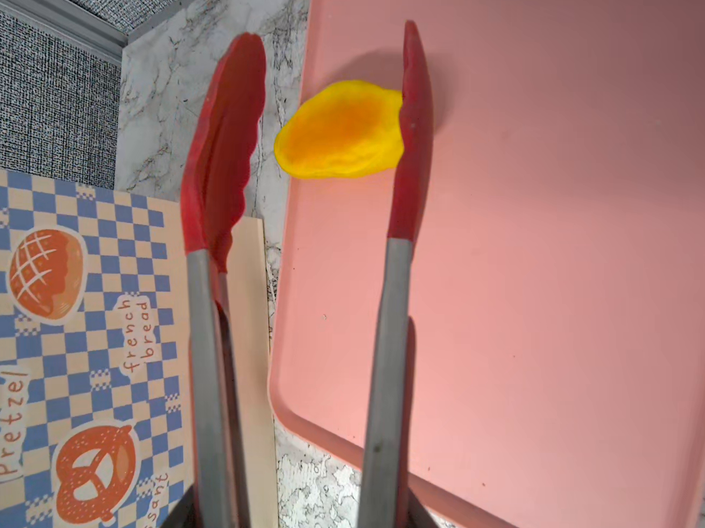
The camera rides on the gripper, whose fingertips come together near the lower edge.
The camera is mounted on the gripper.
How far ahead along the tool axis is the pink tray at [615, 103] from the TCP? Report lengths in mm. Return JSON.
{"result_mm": 142}
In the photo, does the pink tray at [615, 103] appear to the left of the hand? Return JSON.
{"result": false}
